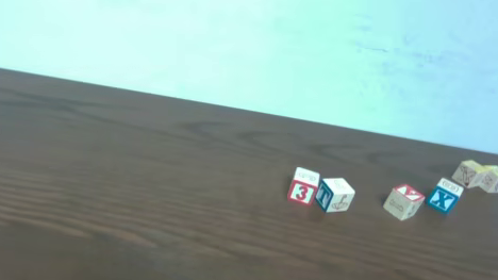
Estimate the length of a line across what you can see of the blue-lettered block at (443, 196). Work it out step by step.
Actual size ≈ 3.9 cm
Opposite edges: (436, 208), (453, 183)
Size in the image = sqrt((453 - 436)^2 + (208 - 183)^2) = 30 px
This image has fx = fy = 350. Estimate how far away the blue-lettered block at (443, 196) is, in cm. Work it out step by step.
Depth = focal length * actual size / size in the image = 350 * 3.9 / 30 = 45.5 cm
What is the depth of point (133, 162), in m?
0.430
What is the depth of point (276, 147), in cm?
52.0
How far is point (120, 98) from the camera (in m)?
0.564
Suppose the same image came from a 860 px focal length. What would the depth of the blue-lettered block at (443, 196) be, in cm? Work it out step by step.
Depth = focal length * actual size / size in the image = 860 * 3.9 / 30 = 111.8 cm
